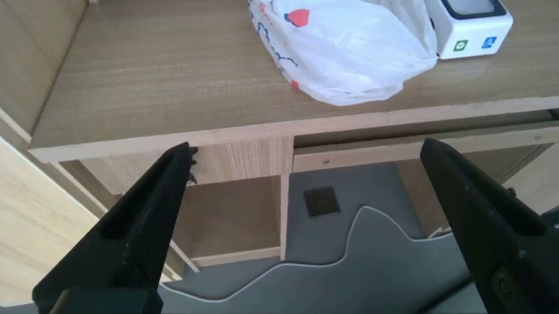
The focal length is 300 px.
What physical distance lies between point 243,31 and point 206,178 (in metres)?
0.239

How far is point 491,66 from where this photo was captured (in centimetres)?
44.4

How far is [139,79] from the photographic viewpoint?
16.12 inches

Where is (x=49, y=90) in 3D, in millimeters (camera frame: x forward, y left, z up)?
(398, 309, 90)

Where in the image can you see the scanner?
(472, 26)

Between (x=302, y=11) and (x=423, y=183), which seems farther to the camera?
(x=423, y=183)

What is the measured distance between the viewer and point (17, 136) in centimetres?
34.2

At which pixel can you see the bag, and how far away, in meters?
(350, 49), 0.323 meters

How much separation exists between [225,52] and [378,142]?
0.274 metres

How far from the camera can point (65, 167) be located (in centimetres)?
40.8

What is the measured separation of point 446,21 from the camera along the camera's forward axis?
41.6 cm

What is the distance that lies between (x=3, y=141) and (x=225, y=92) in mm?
256

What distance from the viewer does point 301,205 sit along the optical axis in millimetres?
1078

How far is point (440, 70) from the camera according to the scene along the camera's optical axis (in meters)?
0.434

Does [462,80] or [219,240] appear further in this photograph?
[219,240]

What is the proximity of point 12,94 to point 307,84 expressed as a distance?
1.114ft

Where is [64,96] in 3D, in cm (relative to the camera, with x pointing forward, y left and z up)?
(39.0, 28.4, 7.9)

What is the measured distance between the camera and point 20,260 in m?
0.581
